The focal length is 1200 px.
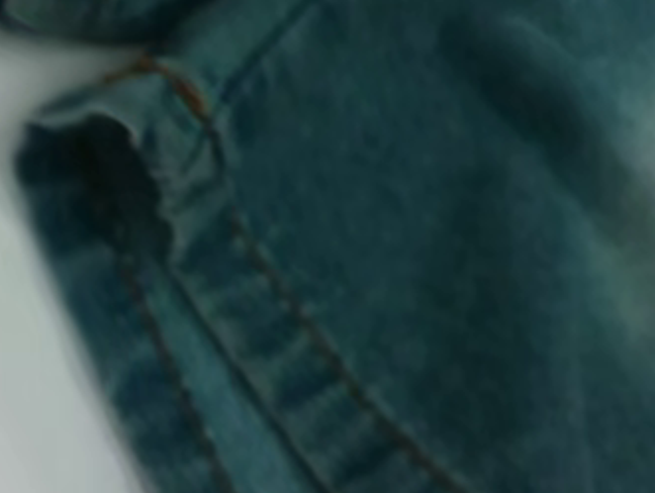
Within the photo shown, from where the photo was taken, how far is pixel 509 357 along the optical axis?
235 mm

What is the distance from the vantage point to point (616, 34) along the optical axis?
27.7 centimetres

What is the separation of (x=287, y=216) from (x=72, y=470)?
0.062 m

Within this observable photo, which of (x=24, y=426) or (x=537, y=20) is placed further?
(x=537, y=20)

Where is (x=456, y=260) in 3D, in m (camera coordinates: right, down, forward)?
(0.025, 0.003, 0.239)

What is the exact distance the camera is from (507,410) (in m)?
0.229

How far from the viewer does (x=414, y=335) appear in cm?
22.9

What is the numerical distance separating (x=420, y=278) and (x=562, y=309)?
1.20 inches

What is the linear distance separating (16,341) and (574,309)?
110 millimetres

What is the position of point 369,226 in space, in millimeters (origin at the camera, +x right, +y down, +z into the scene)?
(8, -4, 234)

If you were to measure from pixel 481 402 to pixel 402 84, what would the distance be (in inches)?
2.59

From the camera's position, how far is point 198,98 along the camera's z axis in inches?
8.13

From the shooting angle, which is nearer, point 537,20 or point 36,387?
point 36,387

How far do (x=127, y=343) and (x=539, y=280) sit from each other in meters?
0.085

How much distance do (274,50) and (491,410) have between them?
0.078 m

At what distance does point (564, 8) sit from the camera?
0.888 feet

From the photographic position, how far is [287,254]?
0.224m

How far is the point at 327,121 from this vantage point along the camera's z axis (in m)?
0.235

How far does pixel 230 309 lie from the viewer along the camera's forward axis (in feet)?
0.709

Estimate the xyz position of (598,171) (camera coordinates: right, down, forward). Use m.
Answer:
(0.056, -0.016, 0.260)
